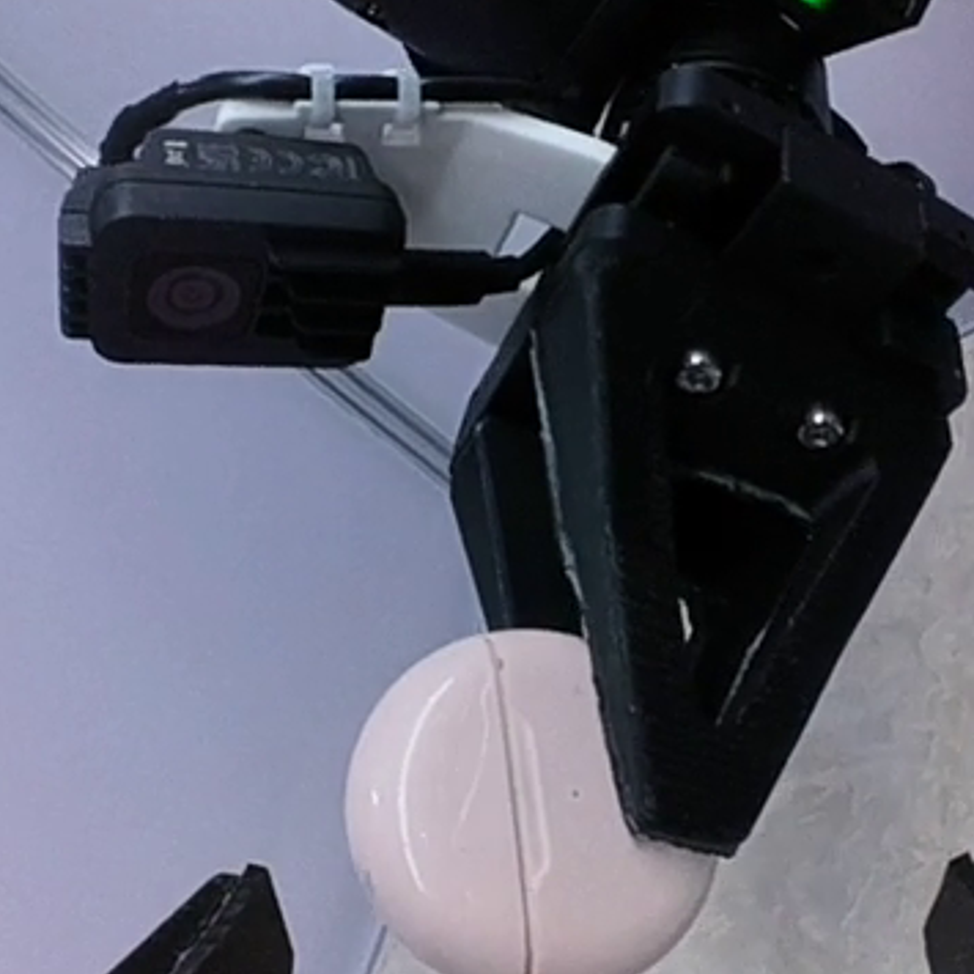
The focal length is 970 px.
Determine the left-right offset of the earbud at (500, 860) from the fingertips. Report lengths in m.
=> left: 0.012 m
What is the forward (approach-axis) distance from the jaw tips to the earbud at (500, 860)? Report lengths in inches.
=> 0.5 in
